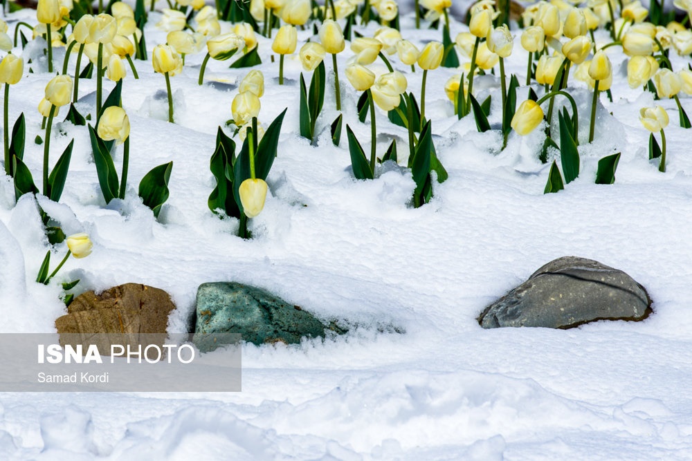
depth of the flower stem at pixel [48, 150] - 2.18 m.
the green leaf at pixel [104, 167] / the green rock at pixel [249, 316] distance - 0.42 m.
lens-to-green rock at pixel [249, 316] distance - 2.03 m.
depth reading for the green leaf at pixel [104, 167] - 2.22 m.
camera-to-pixel [670, 374] distance - 1.90 m.
more distant of pixel [545, 145] / the gray rock at pixel [569, 296] - Pixel [545, 145].
